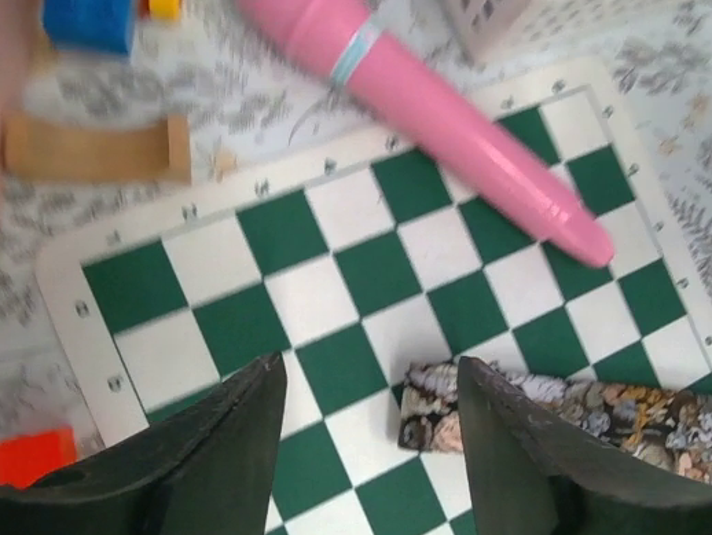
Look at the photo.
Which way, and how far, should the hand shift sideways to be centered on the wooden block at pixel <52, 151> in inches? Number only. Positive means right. -5.5
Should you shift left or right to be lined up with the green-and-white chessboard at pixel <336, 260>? left
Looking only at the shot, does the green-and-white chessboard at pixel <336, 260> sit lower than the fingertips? no
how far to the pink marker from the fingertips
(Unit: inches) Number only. 7.7
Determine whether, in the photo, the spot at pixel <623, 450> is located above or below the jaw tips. below
